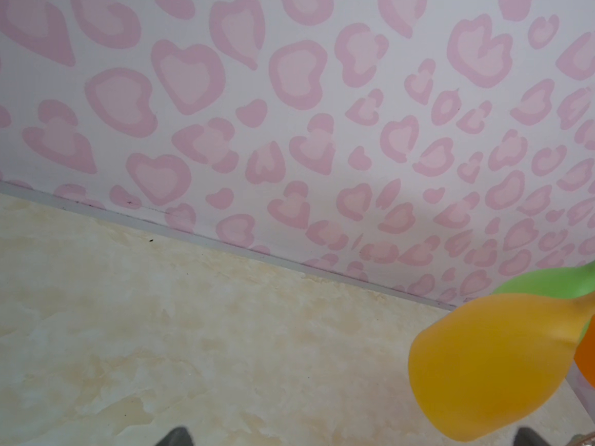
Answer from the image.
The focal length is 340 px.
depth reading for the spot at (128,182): 483 mm
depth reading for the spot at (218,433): 331 mm
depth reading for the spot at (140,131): 446 mm
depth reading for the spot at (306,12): 388 mm
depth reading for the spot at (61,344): 340 mm
